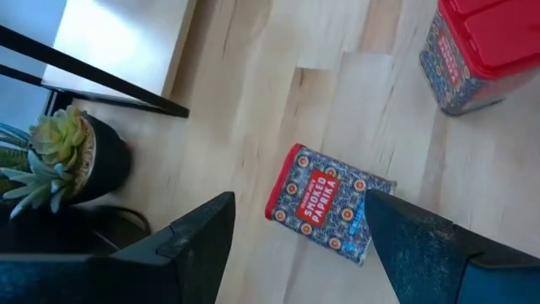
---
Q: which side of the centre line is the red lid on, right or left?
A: Right.
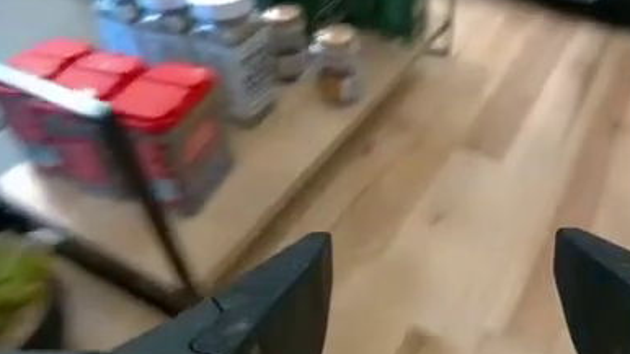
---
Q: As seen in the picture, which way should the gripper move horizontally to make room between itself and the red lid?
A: Right.
